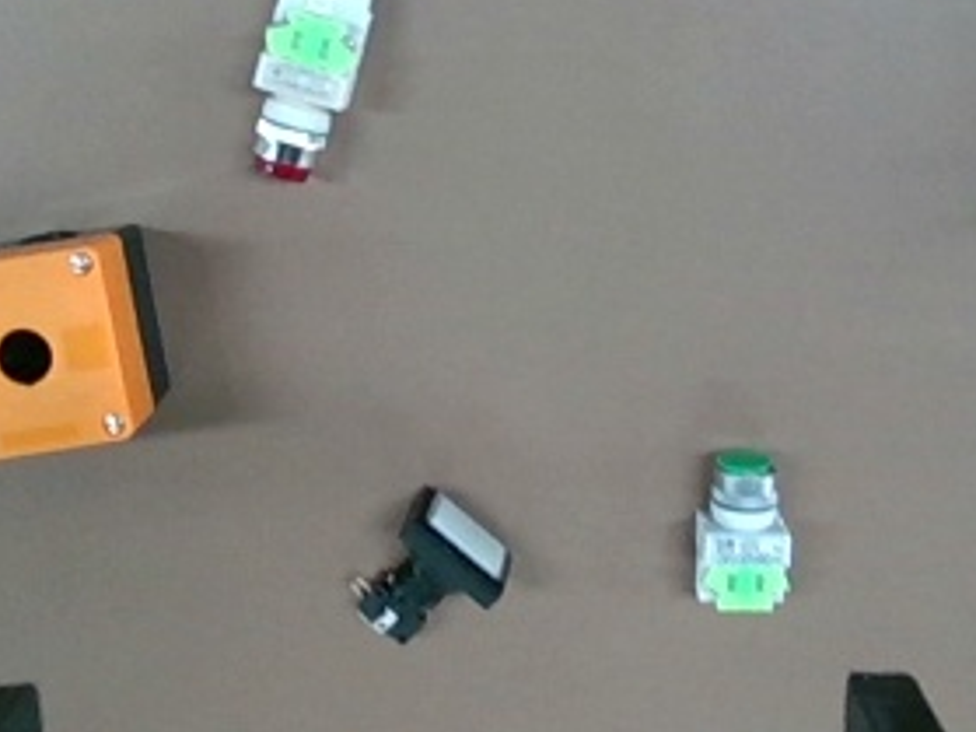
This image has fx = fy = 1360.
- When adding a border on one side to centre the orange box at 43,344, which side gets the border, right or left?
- left
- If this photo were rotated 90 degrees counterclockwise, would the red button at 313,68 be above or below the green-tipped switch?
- below
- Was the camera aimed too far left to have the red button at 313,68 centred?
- no
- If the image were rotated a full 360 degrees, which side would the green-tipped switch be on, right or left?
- right
